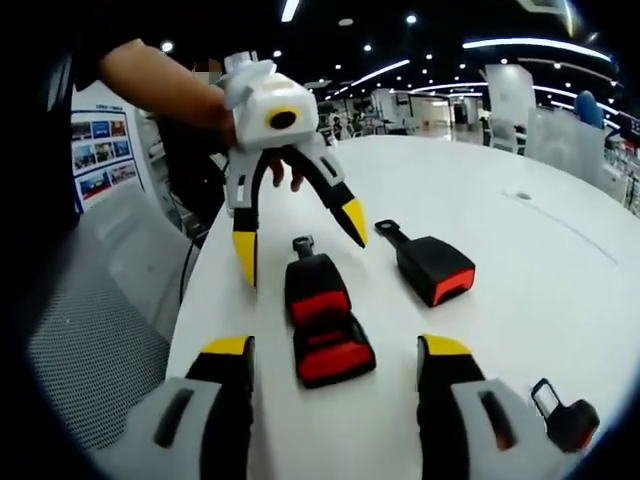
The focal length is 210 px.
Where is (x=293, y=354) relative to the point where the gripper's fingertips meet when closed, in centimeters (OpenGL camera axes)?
(-3.0, -2.3, -2.1)

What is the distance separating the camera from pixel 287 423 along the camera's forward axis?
0.322ft

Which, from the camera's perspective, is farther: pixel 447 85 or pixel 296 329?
pixel 447 85

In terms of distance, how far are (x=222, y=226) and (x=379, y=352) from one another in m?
0.405

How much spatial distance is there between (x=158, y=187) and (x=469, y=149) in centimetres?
265.5

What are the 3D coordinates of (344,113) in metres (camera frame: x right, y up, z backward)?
(0.488, 3.791, -5.232)

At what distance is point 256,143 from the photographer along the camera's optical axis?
0.547ft

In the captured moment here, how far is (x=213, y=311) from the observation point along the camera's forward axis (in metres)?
0.200

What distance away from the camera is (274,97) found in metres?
0.135

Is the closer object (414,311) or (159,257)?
(414,311)

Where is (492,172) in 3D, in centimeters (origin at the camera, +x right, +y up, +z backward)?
(43.9, 19.4, -41.1)

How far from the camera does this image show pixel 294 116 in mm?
154

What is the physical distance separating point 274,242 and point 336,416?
0.811 ft

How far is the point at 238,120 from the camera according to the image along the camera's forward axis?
150mm

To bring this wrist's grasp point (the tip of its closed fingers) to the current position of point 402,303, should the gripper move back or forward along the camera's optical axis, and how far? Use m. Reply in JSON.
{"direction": "forward", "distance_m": 0.043}

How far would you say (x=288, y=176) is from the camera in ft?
2.360

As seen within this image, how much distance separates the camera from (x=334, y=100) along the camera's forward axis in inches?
202.90

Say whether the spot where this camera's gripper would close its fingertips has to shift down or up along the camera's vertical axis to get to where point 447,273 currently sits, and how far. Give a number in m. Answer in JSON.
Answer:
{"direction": "up", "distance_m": 0.040}

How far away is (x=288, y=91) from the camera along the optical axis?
0.138 metres

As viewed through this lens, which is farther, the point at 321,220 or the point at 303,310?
the point at 321,220

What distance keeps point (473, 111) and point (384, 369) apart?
249.04 inches

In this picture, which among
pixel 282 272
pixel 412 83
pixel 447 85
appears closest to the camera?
pixel 282 272

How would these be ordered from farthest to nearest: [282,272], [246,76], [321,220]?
[321,220] → [282,272] → [246,76]

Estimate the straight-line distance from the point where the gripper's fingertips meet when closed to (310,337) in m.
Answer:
0.015

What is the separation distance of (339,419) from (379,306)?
10.0 centimetres

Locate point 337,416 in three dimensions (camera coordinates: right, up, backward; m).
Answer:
(0.006, -0.107, -0.100)

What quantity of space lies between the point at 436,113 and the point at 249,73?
253.64 inches
